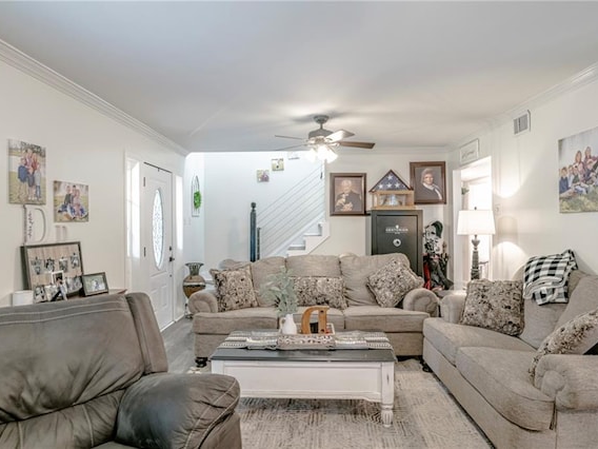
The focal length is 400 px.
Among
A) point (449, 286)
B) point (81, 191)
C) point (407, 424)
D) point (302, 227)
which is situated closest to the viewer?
point (407, 424)

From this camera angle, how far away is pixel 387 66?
2932 millimetres

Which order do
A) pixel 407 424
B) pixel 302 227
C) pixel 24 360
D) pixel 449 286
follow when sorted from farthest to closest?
pixel 302 227 > pixel 449 286 > pixel 407 424 > pixel 24 360

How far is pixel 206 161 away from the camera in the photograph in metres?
7.49

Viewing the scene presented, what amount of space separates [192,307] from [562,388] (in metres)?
3.19

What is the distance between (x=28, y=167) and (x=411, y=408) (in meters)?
3.28

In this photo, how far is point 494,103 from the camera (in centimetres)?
383

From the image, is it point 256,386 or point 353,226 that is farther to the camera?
point 353,226

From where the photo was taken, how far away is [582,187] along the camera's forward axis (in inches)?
120

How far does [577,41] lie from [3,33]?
3.58m

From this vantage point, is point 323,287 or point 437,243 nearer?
point 323,287

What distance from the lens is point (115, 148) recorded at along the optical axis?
13.7 feet

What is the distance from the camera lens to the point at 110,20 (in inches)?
89.7

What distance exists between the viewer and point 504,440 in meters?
2.15

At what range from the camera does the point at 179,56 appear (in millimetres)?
2773

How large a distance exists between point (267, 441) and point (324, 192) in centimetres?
416

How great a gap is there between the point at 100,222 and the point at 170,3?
2.44m

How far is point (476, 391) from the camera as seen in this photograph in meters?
2.54

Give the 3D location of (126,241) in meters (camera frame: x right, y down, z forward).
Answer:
(-1.85, 0.19, 4.34)

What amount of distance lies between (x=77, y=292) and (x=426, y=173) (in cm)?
490

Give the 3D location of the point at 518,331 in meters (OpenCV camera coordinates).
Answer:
(1.79, 0.87, 3.21)

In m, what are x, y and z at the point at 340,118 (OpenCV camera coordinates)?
(0.45, -1.15, 4.31)

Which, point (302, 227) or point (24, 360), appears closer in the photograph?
point (24, 360)
